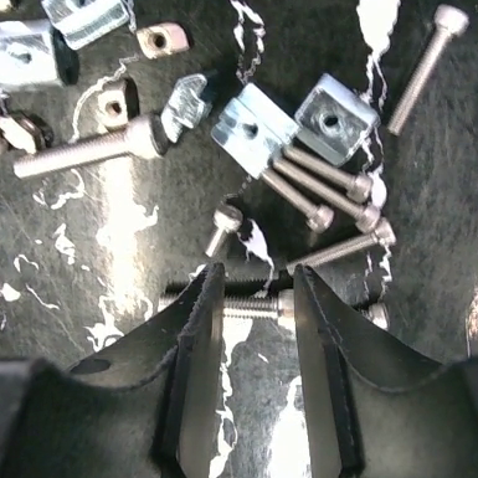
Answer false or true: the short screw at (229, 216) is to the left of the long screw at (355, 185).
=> true
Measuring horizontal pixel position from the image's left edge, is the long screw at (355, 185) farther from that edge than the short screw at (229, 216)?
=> yes
